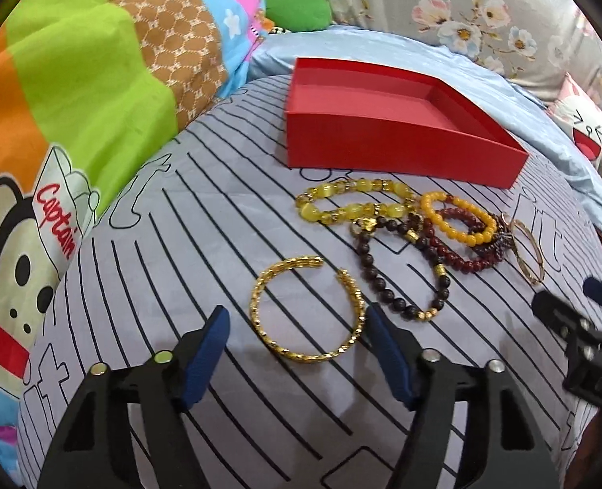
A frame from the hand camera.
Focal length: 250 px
I want to know how far the open gold cuff at (307, 306) is from the camera. I need it in mm. Tell me briefly. Answer: Its depth is about 126 mm.
From the camera's point of view, how much farther is the spot at pixel (120, 86) than the spot at pixel (159, 336)? I need it in mm. Tell me briefly. Answer: Around 56 mm deeper.
Would you say the spot at pixel (279, 96) lies more than 100 mm from where the camera is? Answer: Yes.
